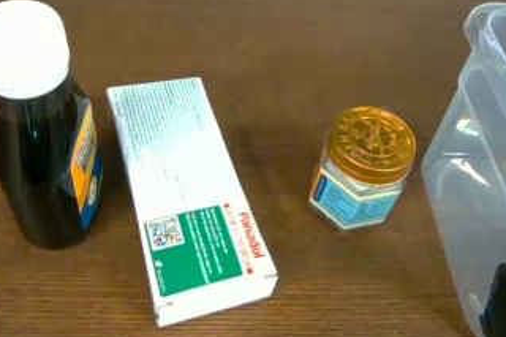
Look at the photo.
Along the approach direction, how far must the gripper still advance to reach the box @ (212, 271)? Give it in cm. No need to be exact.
about 9 centimetres
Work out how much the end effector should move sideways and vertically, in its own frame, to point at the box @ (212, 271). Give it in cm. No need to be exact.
left: 1 centimetre, down: 8 centimetres
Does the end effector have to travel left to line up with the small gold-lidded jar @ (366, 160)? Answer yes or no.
no
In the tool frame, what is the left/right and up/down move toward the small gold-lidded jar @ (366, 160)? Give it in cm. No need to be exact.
right: 6 centimetres, down: 5 centimetres
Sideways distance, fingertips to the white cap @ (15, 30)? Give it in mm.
left: 75 millimetres
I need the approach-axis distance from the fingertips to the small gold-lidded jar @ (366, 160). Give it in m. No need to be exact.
about 0.12 metres
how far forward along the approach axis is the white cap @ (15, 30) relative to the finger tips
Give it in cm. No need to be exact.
about 9 centimetres
